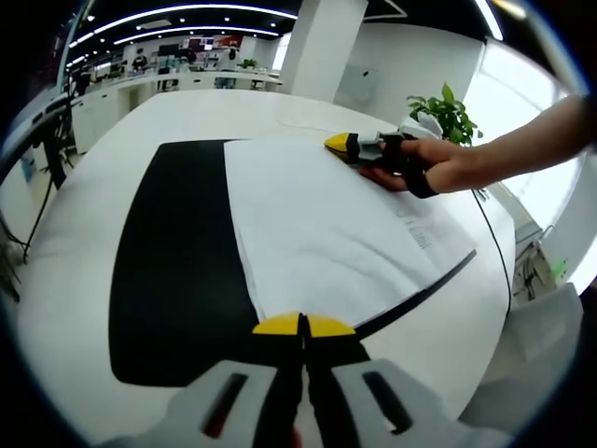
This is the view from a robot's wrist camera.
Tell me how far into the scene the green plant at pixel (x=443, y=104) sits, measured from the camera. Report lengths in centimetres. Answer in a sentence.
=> Measured from the camera, the green plant at pixel (x=443, y=104) is 57.9cm away.
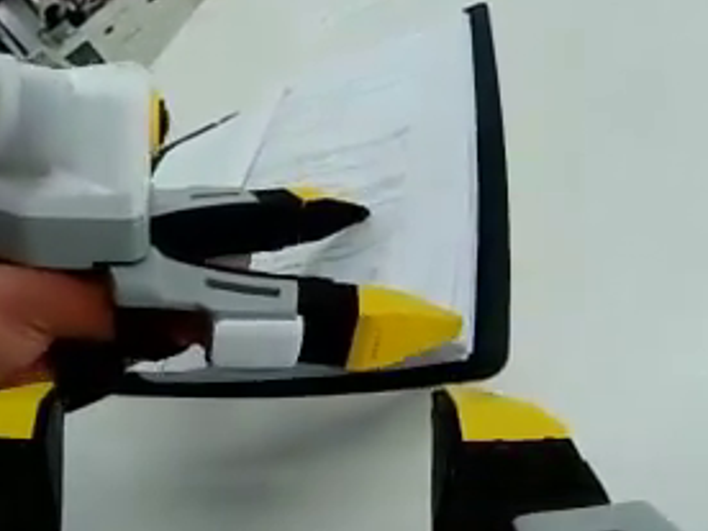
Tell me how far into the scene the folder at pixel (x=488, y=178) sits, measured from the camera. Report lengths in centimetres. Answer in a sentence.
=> Measured from the camera, the folder at pixel (x=488, y=178) is 28.3cm away.
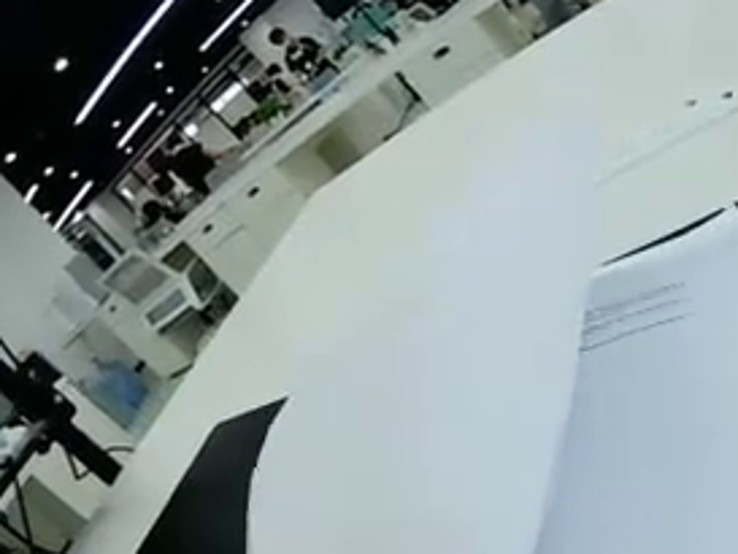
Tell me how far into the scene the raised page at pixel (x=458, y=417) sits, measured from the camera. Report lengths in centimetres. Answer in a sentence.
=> Measured from the camera, the raised page at pixel (x=458, y=417) is 28.6cm away.
